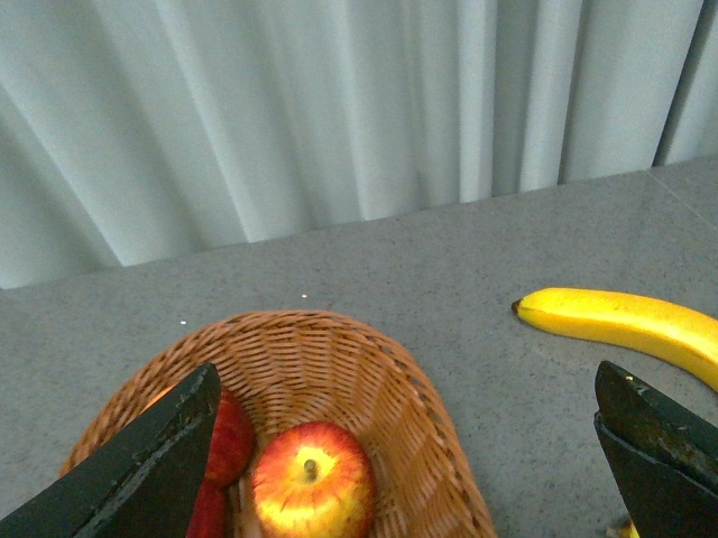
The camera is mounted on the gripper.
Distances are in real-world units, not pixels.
how far apart point x=629, y=289 and point x=580, y=34 -> About 267 millimeters apart.
i need the depth for point x=337, y=118 -> 472 millimeters from the camera.
Range to point x=580, y=34? -> Roughly 455 millimeters from the viewpoint.
Determine the additional camera distance of point x=255, y=100 over point x=307, y=445. -> That's about 198 millimeters.
